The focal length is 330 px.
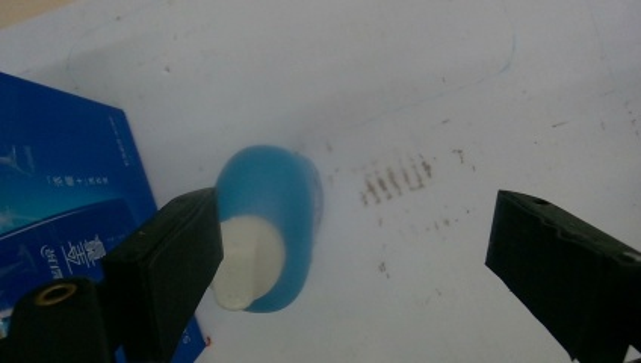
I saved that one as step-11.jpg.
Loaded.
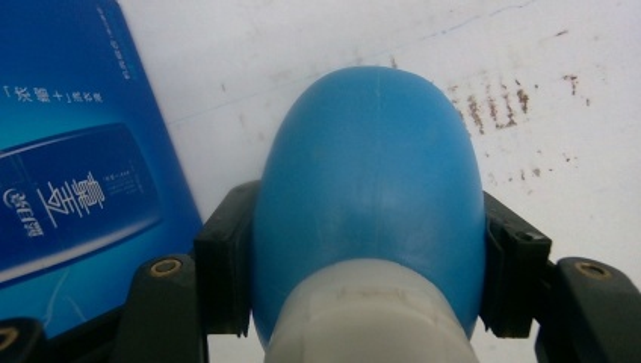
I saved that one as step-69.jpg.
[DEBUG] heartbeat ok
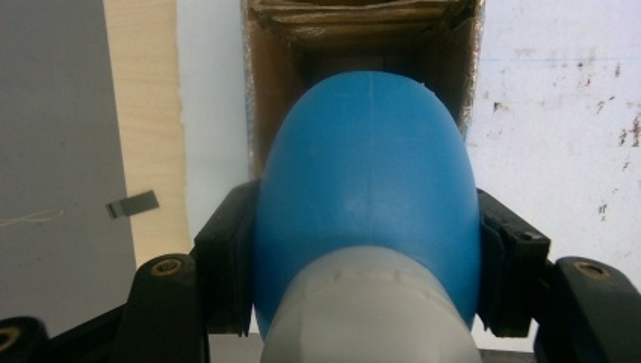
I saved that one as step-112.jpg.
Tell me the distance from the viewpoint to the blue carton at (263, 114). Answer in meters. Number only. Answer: 0.171
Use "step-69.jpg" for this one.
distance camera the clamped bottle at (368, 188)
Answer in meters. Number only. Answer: 0.072
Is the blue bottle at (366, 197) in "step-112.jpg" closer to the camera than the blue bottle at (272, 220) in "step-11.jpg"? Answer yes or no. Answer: yes
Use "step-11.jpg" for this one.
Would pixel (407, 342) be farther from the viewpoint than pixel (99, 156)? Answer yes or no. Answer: yes
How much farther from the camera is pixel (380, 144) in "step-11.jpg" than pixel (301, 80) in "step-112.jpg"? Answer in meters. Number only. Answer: 0.060
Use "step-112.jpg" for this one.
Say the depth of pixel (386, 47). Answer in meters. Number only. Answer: 0.248
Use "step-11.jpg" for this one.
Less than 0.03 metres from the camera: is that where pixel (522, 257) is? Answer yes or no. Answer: no
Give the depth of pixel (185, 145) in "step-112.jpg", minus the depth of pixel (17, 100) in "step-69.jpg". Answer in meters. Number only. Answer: 0.208
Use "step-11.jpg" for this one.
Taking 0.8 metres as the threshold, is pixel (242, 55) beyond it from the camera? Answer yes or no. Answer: no
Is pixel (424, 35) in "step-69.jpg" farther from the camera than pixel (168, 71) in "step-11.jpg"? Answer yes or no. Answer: no
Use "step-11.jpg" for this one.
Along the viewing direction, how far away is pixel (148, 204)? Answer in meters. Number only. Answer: 0.306
